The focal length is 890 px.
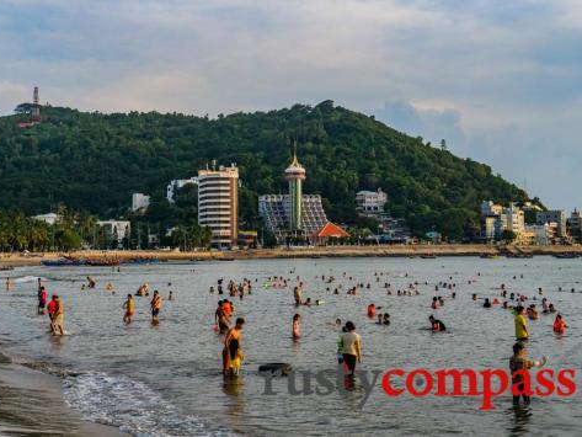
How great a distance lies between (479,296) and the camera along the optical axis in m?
74.1

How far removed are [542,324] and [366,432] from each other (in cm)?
2876

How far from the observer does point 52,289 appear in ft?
245

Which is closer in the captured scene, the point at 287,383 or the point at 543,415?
the point at 543,415

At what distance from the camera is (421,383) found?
2544 centimetres

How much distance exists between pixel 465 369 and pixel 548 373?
2533mm

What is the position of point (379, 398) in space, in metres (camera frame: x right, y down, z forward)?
(2.25, 4.57, 22.64)

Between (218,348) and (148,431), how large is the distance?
14.1 meters

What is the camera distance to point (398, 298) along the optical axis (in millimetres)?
69647

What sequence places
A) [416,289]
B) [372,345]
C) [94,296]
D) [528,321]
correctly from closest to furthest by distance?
1. [372,345]
2. [528,321]
3. [94,296]
4. [416,289]

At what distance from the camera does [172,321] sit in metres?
44.7

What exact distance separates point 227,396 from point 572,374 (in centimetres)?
1093

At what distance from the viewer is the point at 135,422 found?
63.1 ft

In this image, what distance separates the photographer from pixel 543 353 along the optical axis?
1302 inches

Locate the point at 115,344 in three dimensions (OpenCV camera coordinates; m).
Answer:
(-6.78, 4.84, 34.04)

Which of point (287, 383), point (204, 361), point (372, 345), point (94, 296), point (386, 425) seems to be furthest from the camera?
point (94, 296)

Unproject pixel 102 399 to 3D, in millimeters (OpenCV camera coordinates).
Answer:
(-4677, 4495, 21945)

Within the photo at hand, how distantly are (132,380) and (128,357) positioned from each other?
16.5ft

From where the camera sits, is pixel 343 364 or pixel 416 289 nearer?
pixel 343 364

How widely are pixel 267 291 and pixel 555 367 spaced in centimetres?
5059

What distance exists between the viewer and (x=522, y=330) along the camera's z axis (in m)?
31.1

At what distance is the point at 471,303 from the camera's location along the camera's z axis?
63499mm

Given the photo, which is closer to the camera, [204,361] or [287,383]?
[287,383]
